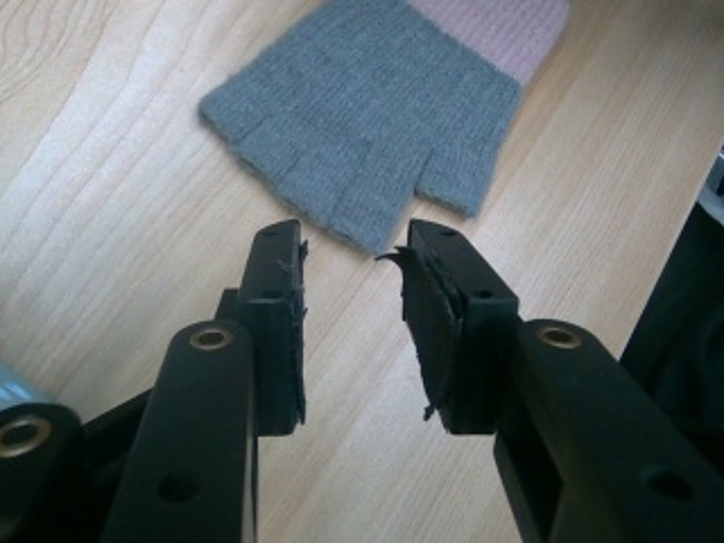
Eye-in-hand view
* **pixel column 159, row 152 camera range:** 185 millimetres.
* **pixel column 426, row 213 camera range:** 210 millimetres.
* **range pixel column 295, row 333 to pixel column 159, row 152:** 134 millimetres.
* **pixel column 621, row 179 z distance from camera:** 242 millimetres.
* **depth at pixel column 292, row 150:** 192 millimetres.
